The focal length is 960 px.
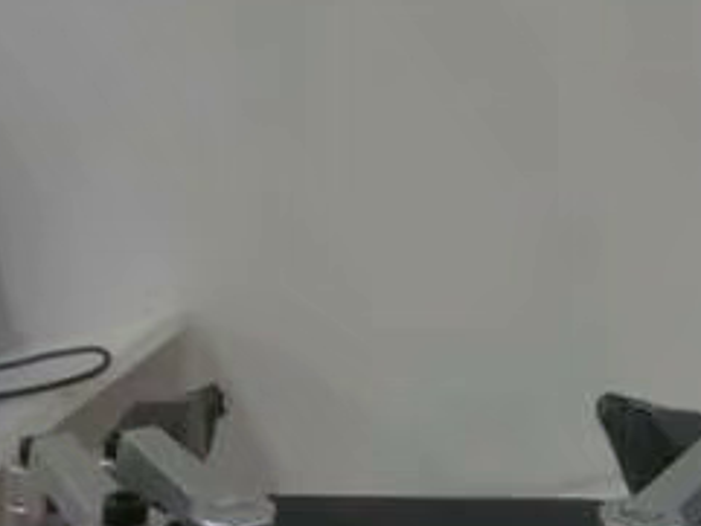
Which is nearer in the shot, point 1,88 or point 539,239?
point 539,239

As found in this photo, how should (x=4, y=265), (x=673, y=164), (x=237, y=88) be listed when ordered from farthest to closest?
(x=4, y=265)
(x=237, y=88)
(x=673, y=164)

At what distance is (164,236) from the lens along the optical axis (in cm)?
75.5

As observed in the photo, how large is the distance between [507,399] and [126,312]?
307 mm

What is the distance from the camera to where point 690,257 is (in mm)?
663

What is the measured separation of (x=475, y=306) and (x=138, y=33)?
0.329 m

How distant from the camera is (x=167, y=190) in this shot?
29.39 inches

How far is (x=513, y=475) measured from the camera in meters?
0.723

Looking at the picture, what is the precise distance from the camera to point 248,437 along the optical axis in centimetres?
77.2

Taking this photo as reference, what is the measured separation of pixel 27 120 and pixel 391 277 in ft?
1.038

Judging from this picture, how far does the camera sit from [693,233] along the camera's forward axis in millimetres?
659

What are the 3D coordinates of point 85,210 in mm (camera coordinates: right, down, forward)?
(-210, -43, 766)

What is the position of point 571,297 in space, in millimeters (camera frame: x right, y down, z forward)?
(159, 24, 690)

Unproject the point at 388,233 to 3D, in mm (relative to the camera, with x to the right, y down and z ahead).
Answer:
(28, -22, 712)

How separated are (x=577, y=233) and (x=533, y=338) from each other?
8.3 cm

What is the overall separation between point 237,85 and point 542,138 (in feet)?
0.756

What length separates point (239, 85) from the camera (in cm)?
71.5

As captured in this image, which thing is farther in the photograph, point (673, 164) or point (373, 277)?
point (373, 277)

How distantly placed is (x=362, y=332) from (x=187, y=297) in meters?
0.142

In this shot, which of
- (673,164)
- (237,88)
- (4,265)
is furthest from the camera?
(4,265)

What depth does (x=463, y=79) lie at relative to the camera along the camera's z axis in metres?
0.675

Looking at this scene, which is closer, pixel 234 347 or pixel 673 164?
pixel 673 164

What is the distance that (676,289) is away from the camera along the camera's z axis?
2.201ft
